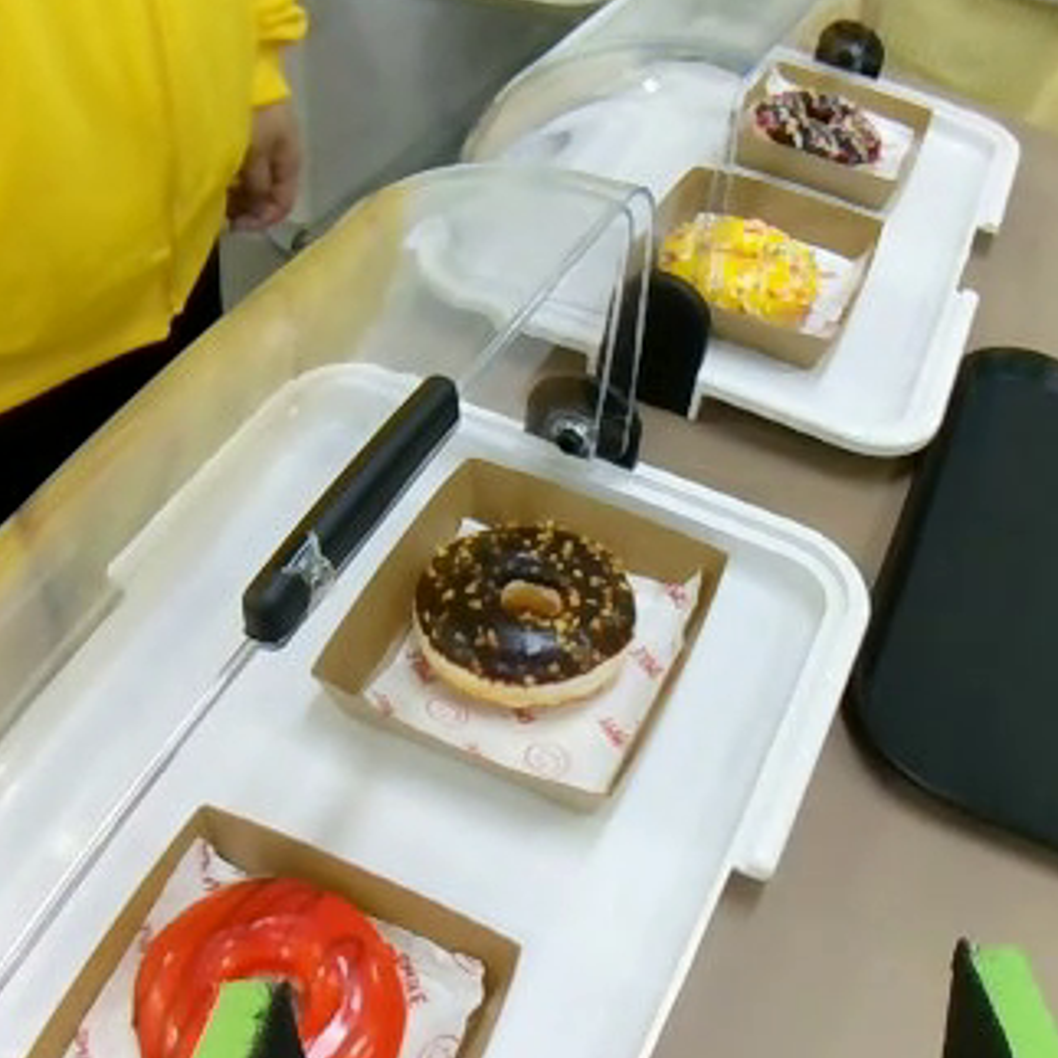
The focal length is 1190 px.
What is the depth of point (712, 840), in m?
0.464
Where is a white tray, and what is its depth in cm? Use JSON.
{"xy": [604, 895], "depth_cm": 44.6}
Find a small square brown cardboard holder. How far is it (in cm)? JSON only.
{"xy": [266, 853], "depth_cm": 41.6}
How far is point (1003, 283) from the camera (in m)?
0.744
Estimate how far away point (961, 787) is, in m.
0.489
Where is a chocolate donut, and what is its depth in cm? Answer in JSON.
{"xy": [522, 601], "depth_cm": 50.0}
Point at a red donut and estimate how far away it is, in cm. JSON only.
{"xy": [283, 928], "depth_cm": 38.7}
